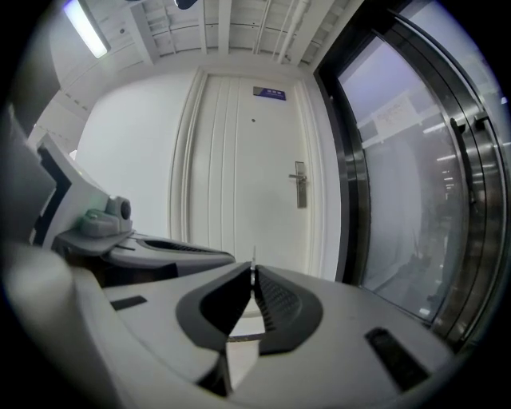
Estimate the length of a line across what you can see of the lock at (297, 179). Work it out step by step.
Actual size ≈ 33.4 cm
Endpoints: (297, 161), (298, 208)
Size in pixels = sqrt((298 - 297)^2 + (208 - 161)^2) = 47 px
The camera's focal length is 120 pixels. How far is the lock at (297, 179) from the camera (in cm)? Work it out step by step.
Depth = focal length * actual size / size in pixels = 120 * 33.4 / 47 = 85.3 cm
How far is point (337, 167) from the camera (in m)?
0.859
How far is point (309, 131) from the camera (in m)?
0.819
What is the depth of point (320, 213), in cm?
78.8
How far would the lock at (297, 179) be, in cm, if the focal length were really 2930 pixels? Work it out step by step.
Depth = focal length * actual size / size in pixels = 2930 * 33.4 / 47 = 2082.2 cm
